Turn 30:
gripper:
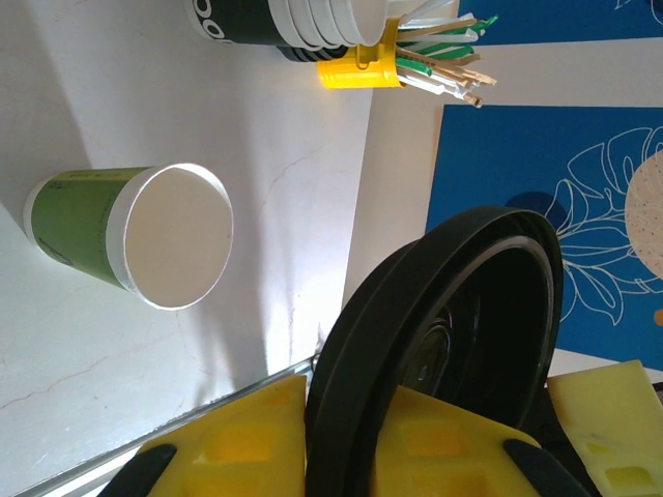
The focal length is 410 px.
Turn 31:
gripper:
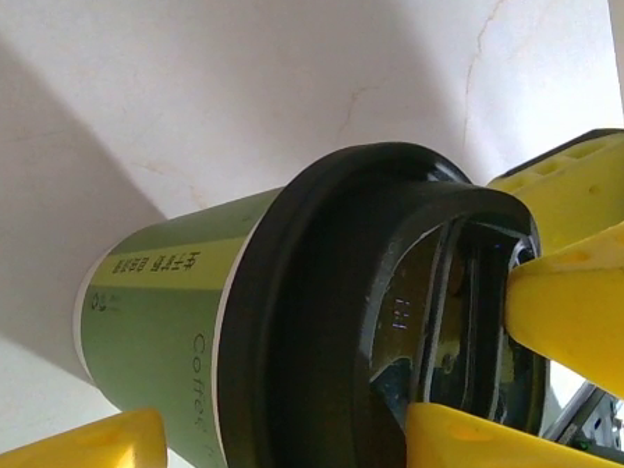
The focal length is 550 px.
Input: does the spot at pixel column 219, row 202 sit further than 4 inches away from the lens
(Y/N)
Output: Y
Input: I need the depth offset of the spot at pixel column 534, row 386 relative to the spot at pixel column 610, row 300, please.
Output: 0.9 inches
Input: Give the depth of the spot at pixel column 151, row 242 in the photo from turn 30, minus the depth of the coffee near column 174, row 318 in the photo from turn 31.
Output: 5.1 inches
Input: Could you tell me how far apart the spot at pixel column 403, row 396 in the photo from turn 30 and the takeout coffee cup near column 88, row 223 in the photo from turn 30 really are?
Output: 8.0 inches
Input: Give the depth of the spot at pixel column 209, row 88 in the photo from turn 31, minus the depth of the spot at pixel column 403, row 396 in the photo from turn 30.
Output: 5.2 inches
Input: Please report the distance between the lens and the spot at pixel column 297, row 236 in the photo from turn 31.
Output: 3.6 inches
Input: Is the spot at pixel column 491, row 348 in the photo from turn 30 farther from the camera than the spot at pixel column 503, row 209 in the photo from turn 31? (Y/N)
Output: Y
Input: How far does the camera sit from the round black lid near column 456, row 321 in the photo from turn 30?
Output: 6.1 inches
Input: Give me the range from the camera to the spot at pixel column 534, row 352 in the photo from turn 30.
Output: 6.2 inches
